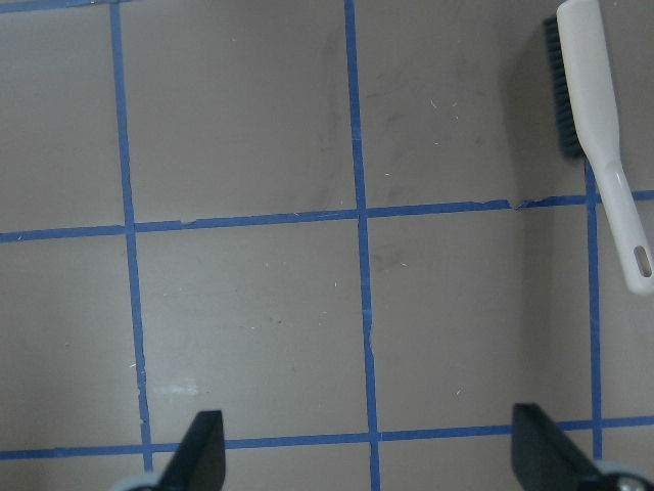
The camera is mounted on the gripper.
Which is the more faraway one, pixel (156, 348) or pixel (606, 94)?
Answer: Pixel (156, 348).
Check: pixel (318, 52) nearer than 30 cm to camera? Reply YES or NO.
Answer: NO.
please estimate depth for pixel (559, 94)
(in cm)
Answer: About 47.8 cm.
